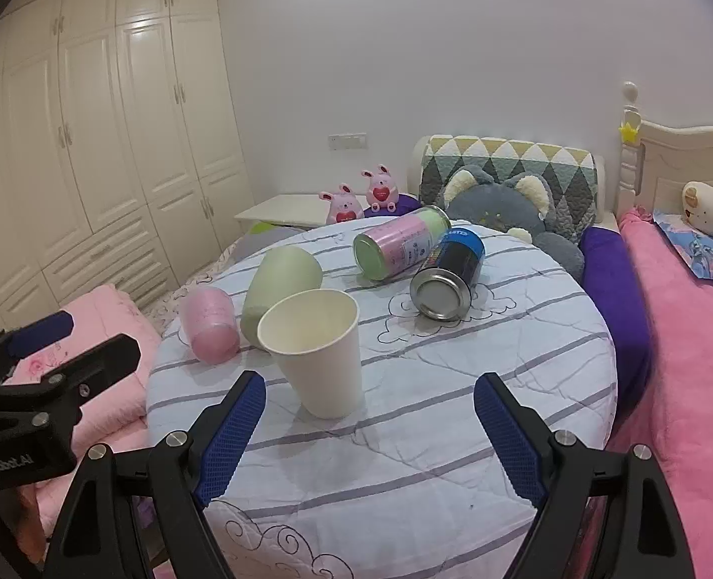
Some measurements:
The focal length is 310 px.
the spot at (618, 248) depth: 62cm
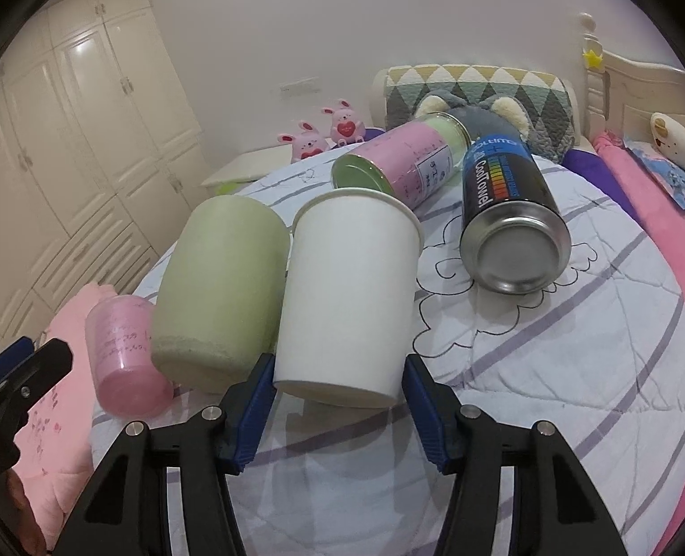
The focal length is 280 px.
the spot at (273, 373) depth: 10cm
